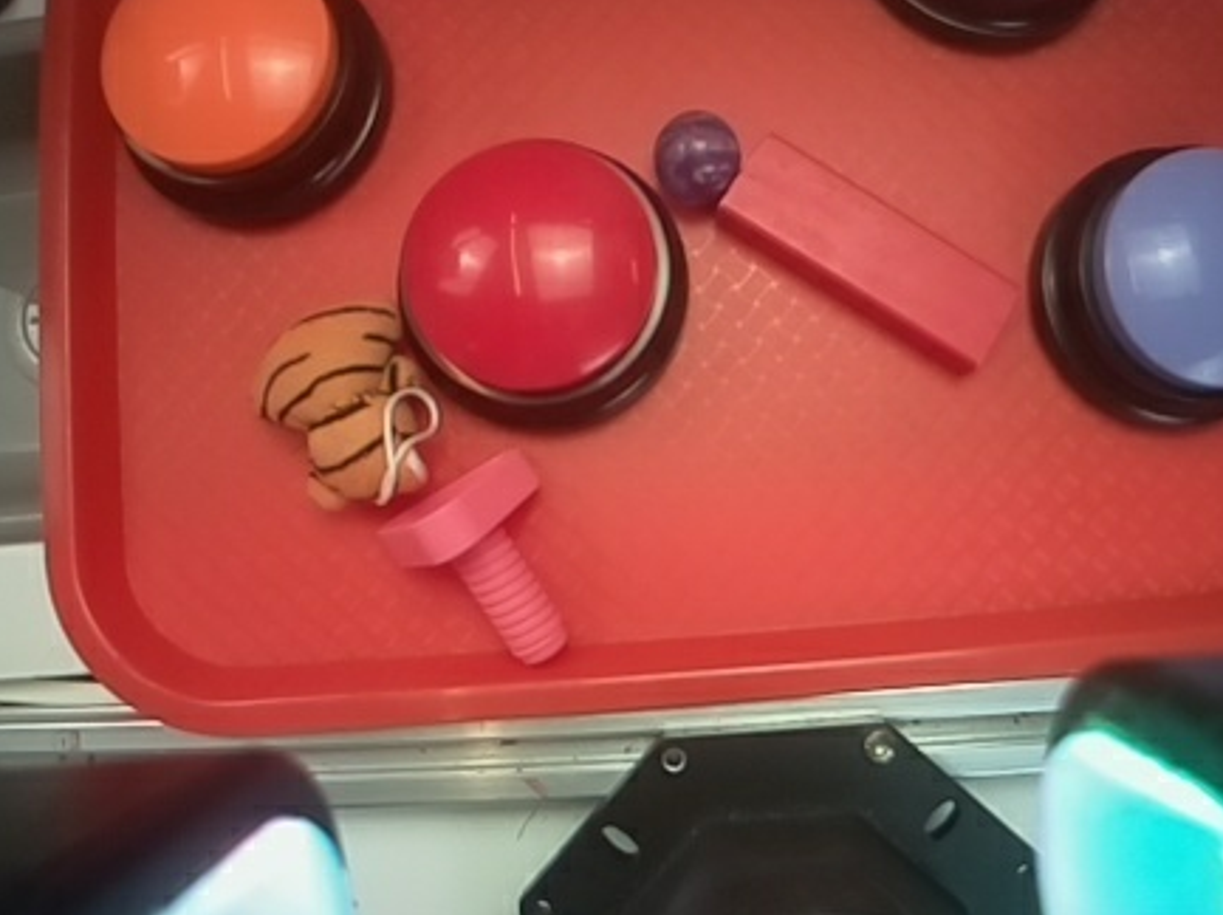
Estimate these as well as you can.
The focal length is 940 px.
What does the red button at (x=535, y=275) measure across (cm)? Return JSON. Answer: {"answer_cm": 8.1}
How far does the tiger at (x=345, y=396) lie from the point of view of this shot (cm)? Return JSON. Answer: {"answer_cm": 25.7}
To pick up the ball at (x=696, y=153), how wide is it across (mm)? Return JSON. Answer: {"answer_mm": 24}
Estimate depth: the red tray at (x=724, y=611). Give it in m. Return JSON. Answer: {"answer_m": 0.284}
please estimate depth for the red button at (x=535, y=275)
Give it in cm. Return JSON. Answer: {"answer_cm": 25.1}
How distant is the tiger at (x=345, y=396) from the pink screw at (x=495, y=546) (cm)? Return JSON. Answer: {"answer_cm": 5.9}
